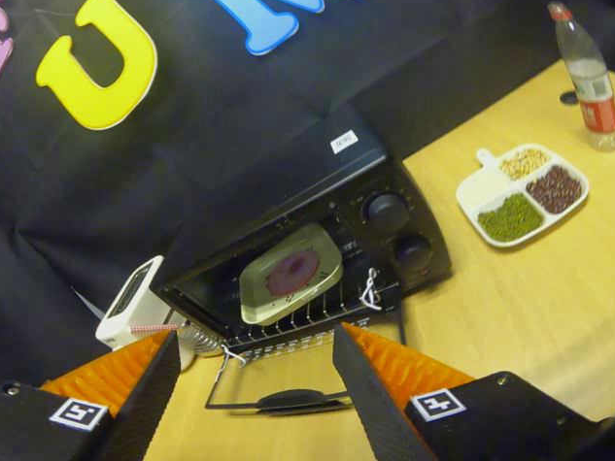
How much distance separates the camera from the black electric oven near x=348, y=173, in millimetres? About 275 mm
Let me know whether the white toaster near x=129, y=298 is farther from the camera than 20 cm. Yes
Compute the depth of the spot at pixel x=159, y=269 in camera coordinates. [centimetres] About 39.3 cm
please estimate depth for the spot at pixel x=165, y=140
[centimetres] About 56.1 cm
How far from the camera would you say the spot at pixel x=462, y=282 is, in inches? About 12.9 in
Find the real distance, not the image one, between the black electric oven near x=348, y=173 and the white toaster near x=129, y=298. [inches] About 17.3 in
